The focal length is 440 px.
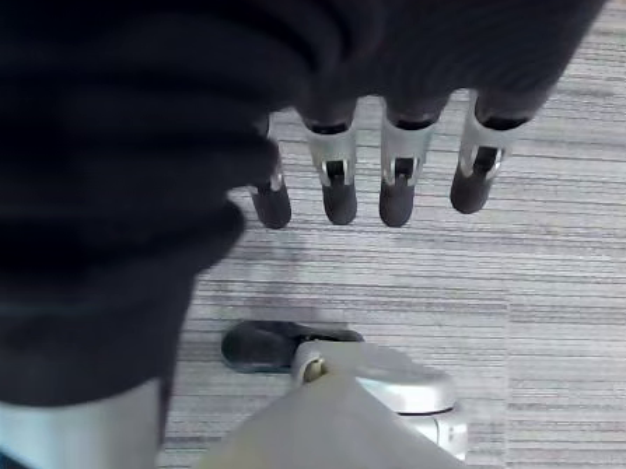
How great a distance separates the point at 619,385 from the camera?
0.586 metres

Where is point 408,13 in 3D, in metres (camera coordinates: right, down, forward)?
(0.015, -0.035, 0.074)

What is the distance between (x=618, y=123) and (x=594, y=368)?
354mm

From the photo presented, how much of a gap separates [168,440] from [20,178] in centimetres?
57.9

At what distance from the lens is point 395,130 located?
5.93 inches

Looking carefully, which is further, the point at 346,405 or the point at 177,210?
the point at 346,405

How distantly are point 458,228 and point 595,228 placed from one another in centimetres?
20.1

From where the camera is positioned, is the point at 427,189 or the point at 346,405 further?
the point at 427,189

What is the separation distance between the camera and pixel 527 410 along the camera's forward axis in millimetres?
578

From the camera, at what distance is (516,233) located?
24.21 inches

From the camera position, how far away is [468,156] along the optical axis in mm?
164

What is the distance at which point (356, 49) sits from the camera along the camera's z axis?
73 millimetres

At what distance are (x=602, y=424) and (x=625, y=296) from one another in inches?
7.29

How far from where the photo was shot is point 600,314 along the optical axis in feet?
1.972

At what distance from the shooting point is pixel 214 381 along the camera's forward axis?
54.8 centimetres

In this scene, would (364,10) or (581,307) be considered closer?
(364,10)

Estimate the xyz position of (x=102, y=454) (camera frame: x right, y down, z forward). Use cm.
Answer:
(-3.0, 3.1, 6.1)

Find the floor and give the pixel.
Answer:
(608, 251)
